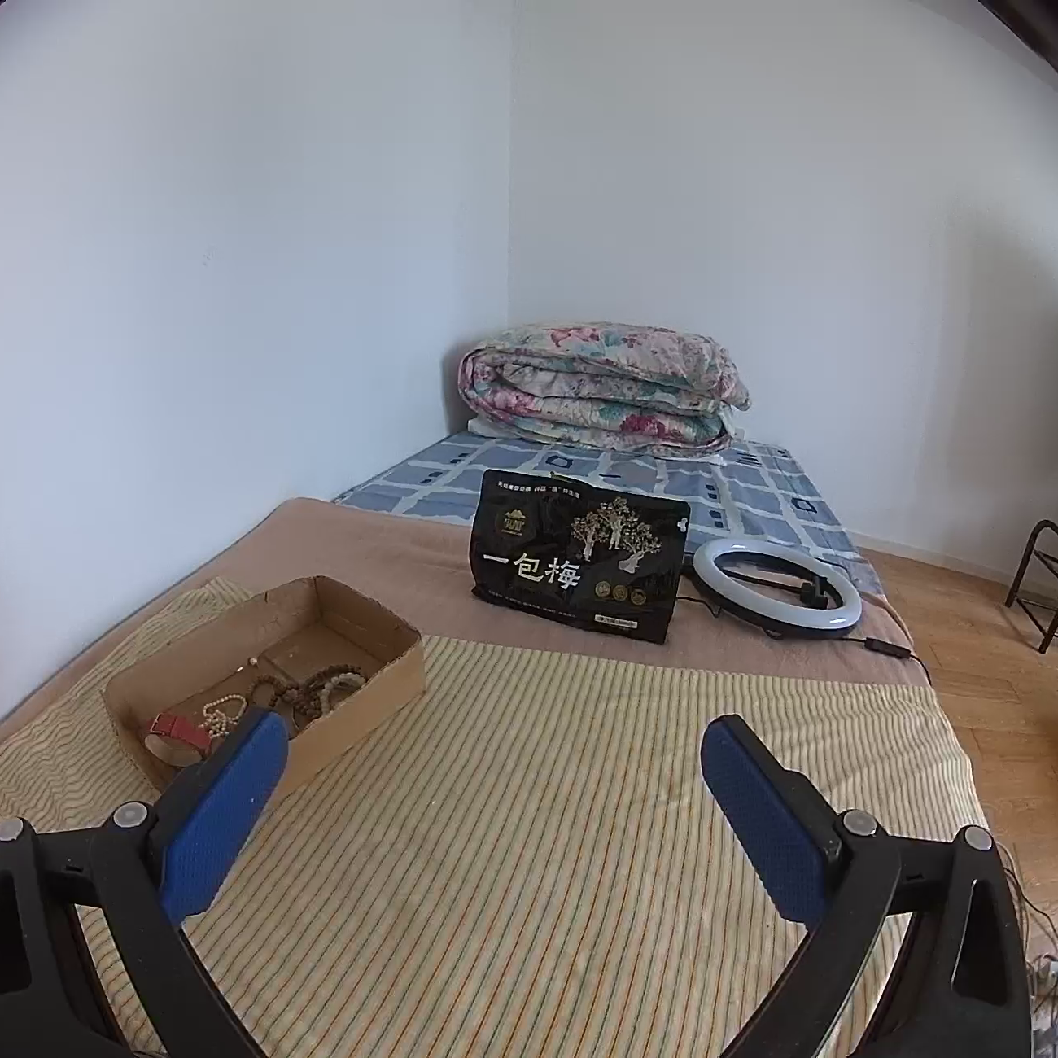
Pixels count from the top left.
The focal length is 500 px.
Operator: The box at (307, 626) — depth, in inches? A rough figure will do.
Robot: Looking through the camera, the box at (307, 626) is about 20 in away.
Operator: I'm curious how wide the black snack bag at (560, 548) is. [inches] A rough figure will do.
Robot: The width of the black snack bag at (560, 548) is 6 in.
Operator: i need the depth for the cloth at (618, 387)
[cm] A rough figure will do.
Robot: From the lens, the cloth at (618, 387) is about 117 cm away.
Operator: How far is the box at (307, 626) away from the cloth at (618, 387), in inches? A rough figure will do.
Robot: The distance separating the box at (307, 626) and the cloth at (618, 387) is roughly 38 in.
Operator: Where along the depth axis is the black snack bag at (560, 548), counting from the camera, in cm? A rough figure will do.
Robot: The range from the camera to the black snack bag at (560, 548) is 54 cm.
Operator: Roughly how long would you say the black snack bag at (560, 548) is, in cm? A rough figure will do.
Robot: The longest measurement of the black snack bag at (560, 548) is around 23 cm.
